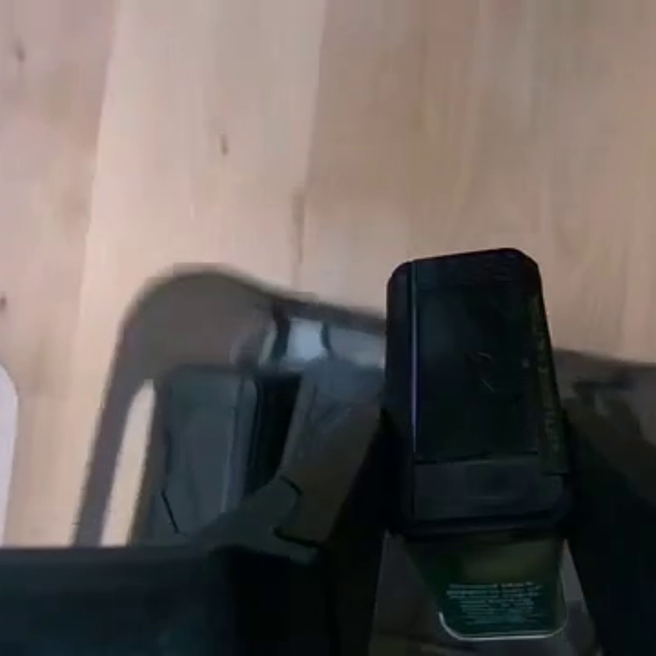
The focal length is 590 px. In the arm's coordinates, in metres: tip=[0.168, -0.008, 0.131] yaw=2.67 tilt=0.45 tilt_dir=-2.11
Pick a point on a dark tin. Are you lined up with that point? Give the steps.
Dark tin: at (465, 356)
Spot straight below the gripper: (465, 436)
Gap right in the image: about -0.001 m
Gap up in the image: about 0.014 m
Image right, in the arm's axes = (cos(yaw), sin(yaw)) = (cos(2.67), sin(2.67)) = (-0.891, 0.454)
Image up, in the arm's axes = (-sin(yaw), cos(yaw)) = (-0.454, -0.891)
Move = gap right * image right + gap up * image up = -0.001 * (-0.891, 0.454) + 0.014 * (-0.454, -0.891) = (-0.005, -0.013) m
Target = tip + move = (0.168, -0.008) + (-0.005, -0.013) = (0.163, -0.021) m
Length of the move = sqrt((-0.005)^2 + (-0.013)^2) = 0.014 m
Lined up (within 0.02 m)? 0.014 < 0.02, so yes
